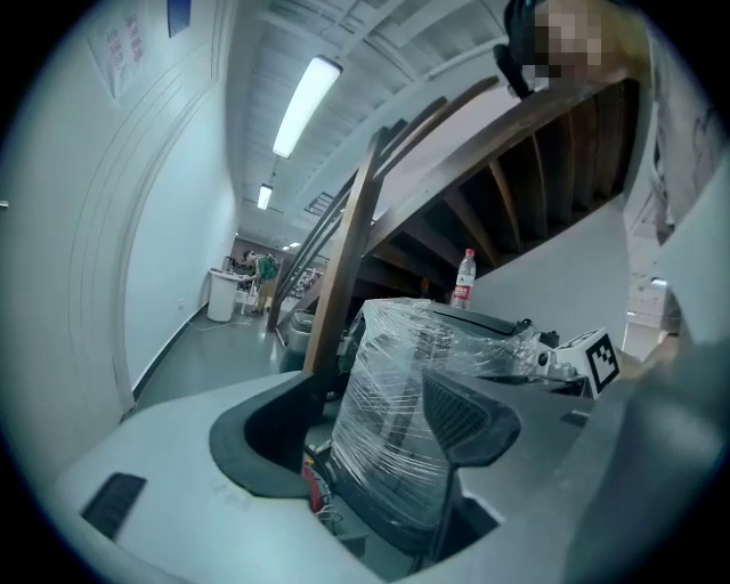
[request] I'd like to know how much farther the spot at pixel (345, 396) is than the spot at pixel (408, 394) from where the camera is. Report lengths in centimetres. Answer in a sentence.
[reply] It's 20.0 cm deeper.
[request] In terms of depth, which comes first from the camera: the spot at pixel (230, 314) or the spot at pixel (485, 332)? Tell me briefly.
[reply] the spot at pixel (485, 332)
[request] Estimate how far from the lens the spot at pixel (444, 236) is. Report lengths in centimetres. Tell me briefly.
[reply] Roughly 116.5 cm.
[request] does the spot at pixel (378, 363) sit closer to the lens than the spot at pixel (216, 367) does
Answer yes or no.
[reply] yes
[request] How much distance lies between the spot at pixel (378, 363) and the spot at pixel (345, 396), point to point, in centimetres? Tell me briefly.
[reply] Roughly 26.4 cm.
